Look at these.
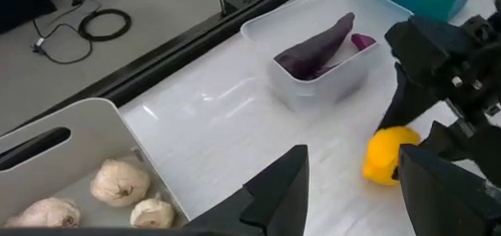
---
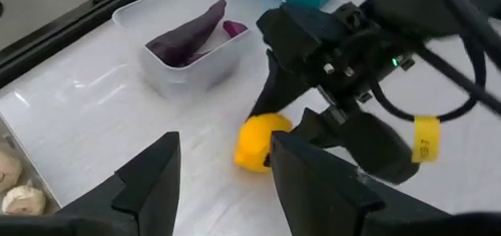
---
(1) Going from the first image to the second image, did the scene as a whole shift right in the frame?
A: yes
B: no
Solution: B
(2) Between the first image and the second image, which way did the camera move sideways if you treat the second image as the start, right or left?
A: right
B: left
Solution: B
